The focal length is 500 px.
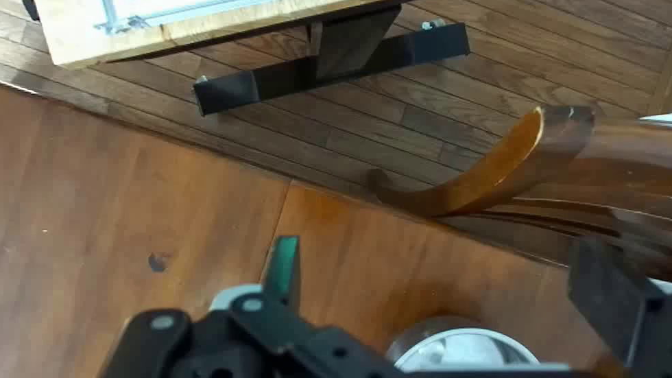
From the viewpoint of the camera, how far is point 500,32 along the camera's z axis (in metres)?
1.241

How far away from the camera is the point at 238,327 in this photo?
0.108 m

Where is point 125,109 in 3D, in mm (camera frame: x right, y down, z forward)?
(-502, -189, 1208)

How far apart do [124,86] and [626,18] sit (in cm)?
124.1

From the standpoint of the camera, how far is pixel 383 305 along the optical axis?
500 mm

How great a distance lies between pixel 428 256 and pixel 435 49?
0.826 m

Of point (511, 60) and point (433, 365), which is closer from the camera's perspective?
point (433, 365)

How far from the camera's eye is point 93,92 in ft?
3.940

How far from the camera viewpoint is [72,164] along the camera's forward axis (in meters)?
0.477

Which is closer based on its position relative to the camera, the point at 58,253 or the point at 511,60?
the point at 58,253

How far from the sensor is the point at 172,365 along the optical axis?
9.7 centimetres

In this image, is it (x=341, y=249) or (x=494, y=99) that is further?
(x=494, y=99)

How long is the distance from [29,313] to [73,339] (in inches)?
1.92

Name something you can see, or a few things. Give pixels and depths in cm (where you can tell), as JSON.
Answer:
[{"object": "chair", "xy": [496, 162]}, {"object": "pot", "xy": [468, 347], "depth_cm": 49.8}]

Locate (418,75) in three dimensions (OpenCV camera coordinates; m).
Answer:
(0.203, -0.279, 1.238)

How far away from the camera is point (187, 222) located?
48.5 centimetres

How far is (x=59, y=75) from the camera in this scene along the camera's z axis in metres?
1.192

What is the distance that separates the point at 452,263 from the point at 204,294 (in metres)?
0.247
